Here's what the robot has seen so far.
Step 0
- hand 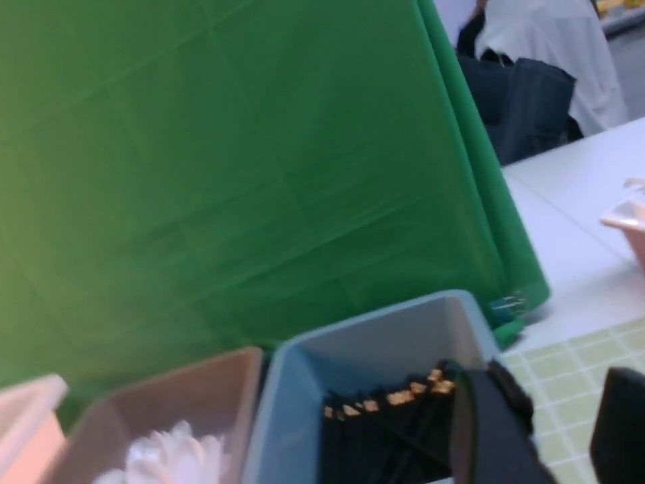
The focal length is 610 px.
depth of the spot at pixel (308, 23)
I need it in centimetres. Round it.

61

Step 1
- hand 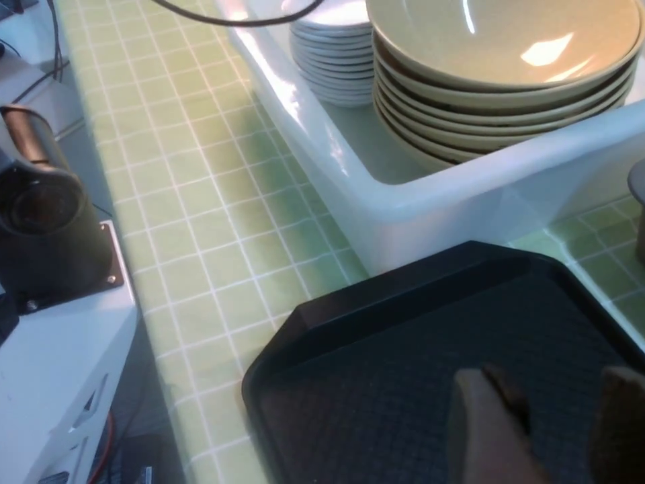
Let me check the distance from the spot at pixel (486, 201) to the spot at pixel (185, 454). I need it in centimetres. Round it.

30

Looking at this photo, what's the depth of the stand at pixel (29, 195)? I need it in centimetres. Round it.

46

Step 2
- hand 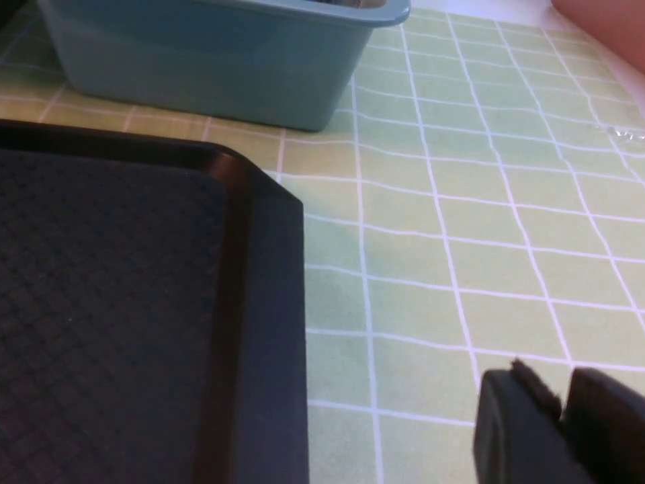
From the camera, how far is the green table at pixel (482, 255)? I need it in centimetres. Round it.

33

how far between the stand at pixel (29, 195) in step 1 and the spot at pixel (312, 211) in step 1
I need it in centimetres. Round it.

26

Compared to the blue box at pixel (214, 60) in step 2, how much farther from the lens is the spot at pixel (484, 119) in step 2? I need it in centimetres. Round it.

9

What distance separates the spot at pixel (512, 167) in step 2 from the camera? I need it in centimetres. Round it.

40

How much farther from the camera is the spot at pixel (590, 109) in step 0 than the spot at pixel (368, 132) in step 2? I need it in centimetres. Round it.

142

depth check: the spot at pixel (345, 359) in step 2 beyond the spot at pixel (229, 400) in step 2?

yes

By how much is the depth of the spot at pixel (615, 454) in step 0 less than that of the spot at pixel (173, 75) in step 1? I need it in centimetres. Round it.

66

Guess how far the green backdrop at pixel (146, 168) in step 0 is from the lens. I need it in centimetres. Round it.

68

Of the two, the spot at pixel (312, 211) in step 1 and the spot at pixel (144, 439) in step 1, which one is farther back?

spot at pixel (144, 439) in step 1

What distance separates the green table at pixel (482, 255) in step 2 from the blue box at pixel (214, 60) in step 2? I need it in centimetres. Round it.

19

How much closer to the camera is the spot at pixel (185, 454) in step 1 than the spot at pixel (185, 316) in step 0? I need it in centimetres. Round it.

29

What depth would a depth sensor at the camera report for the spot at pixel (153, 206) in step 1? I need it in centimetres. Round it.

62

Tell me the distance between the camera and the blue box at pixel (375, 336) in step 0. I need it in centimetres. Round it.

68

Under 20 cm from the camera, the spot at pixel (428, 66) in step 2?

no

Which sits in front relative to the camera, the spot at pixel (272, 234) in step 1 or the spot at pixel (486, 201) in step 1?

spot at pixel (486, 201) in step 1

